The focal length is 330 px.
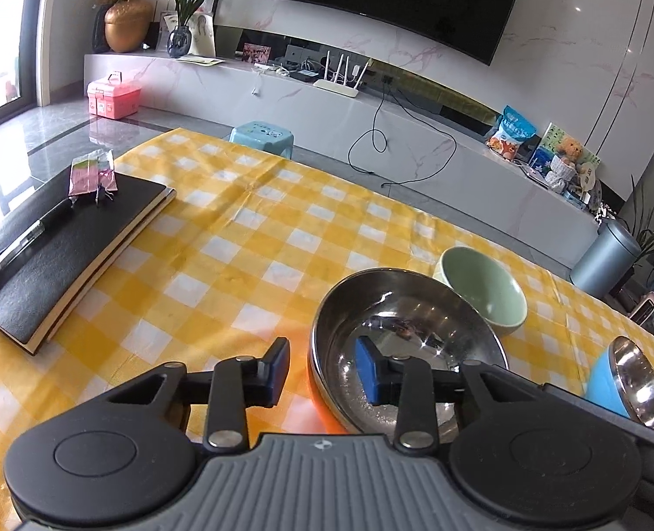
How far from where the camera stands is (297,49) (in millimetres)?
1380

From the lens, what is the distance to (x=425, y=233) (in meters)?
0.40

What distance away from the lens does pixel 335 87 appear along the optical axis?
1.30 metres

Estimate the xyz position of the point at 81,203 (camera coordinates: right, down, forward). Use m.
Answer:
(-0.228, -0.058, 0.238)

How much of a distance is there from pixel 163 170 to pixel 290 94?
1140mm

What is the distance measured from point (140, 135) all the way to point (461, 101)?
1.54 m

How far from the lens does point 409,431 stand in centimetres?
6.3

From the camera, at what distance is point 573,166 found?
4.013ft

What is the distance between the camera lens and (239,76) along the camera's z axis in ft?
4.22

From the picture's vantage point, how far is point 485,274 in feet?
0.97

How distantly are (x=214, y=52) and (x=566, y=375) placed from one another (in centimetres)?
185.5

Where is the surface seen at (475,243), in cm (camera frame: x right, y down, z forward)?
(20.6, -3.1, 42.2)

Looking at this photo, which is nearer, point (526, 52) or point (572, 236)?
point (526, 52)

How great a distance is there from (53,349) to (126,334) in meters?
0.06

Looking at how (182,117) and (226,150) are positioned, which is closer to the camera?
(226,150)

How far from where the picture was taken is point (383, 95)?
138.8 centimetres

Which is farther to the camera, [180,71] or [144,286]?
[180,71]

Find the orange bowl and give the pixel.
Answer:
(404, 351)
